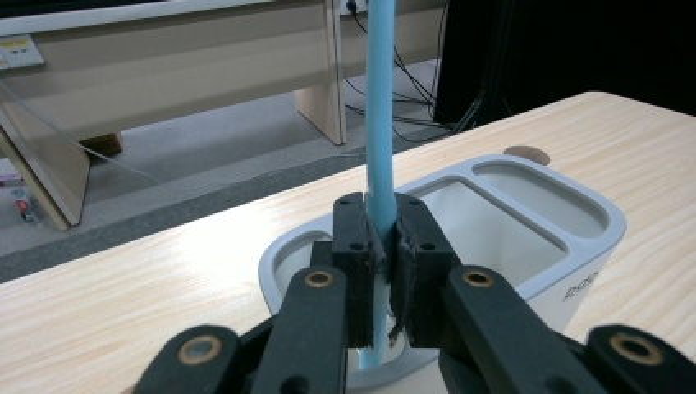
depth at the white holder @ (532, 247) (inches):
6
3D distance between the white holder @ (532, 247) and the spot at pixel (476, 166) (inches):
2
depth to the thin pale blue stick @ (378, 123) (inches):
3
